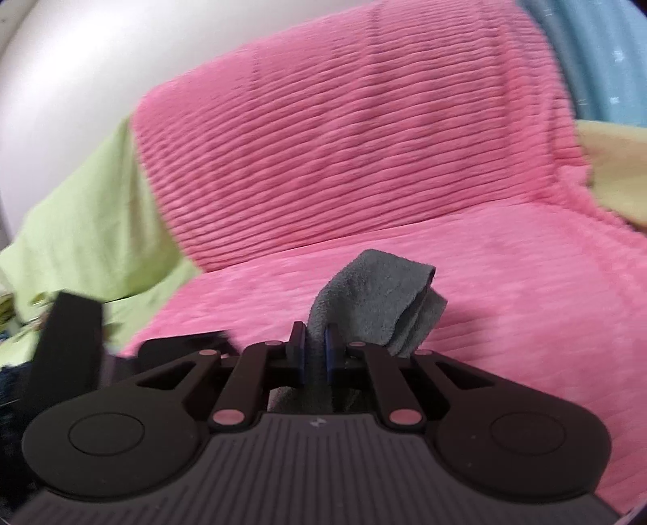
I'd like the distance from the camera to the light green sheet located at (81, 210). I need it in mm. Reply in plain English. Approximately 698mm.
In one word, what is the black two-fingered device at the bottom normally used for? Gripping
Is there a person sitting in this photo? No, nobody is visible.
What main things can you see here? Pink blanket, grey cloth, light green fabric, yellowish fabric, blue fabric, black gripper, pale wall
